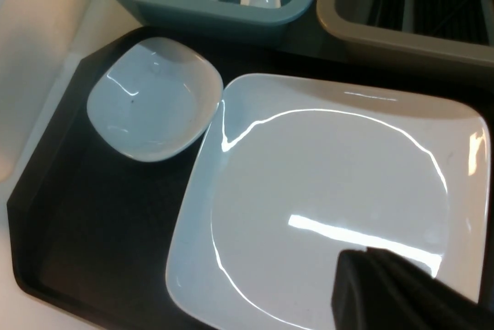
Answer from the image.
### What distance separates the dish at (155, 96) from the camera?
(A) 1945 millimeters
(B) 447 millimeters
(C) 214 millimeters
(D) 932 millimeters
(B)

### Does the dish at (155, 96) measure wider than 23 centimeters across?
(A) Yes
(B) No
(B)

